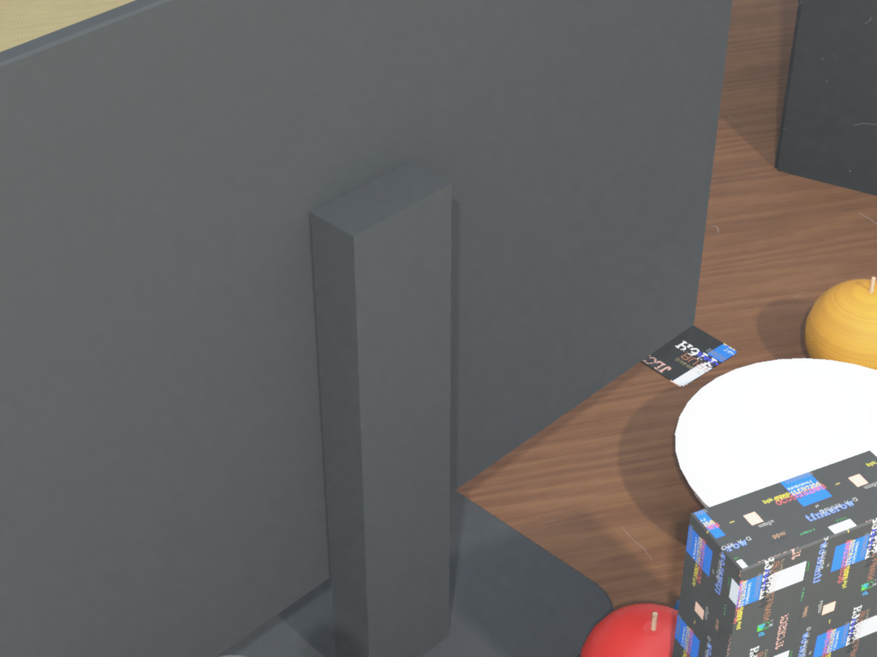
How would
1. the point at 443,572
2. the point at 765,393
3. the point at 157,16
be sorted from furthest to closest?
the point at 765,393 → the point at 443,572 → the point at 157,16

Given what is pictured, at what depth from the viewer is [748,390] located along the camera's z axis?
0.943 m

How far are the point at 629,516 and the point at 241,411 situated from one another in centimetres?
31.4

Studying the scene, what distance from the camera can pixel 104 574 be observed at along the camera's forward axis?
0.648 metres

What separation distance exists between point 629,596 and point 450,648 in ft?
0.347

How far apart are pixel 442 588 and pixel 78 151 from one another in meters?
0.337

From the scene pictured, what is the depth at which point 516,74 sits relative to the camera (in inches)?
27.76

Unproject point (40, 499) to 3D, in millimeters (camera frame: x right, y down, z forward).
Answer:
(-149, 64, 603)

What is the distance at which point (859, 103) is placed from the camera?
3.757 feet

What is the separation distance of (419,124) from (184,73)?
0.134m

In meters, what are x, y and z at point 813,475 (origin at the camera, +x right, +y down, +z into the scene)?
(0.156, 0.061, 0.671)

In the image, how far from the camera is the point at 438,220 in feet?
2.180

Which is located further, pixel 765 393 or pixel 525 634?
pixel 765 393

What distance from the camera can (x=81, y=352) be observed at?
586 millimetres

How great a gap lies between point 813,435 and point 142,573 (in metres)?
0.444

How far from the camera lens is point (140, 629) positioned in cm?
68.0

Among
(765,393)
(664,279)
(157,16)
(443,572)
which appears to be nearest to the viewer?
(157,16)

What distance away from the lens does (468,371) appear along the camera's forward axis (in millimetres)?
779

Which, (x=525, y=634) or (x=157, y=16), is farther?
(x=525, y=634)

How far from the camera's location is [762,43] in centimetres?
137.4

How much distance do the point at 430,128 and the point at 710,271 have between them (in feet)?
1.527

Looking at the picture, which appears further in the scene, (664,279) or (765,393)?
(765,393)

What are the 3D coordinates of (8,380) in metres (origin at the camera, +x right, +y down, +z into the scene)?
(-0.151, 0.018, 0.567)
